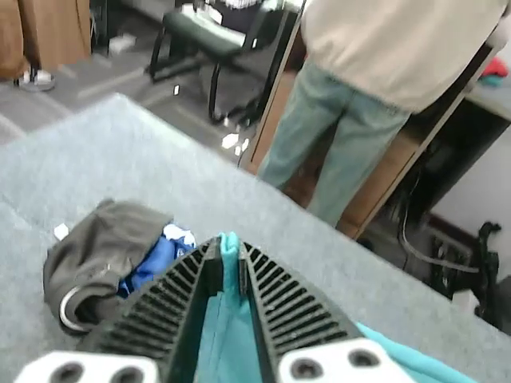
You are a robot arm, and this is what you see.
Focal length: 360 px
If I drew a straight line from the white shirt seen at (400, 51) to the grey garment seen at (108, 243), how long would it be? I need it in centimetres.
About 77.7 centimetres.
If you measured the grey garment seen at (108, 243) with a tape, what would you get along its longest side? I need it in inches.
Maybe 6.3 inches.
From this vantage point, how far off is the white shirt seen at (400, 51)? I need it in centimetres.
Maybe 85.4 centimetres.
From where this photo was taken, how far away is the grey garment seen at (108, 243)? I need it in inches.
Depth: 16.5 inches.
